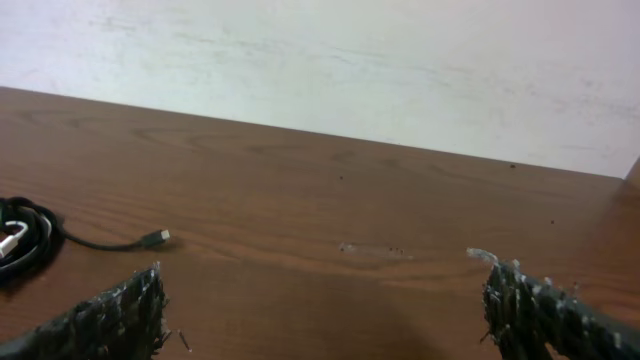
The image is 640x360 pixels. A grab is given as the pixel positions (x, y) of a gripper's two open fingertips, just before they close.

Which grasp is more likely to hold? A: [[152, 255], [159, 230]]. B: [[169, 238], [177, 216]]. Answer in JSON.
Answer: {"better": "A", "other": "misses"}

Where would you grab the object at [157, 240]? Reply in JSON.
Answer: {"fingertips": [[147, 260], [166, 227]]}

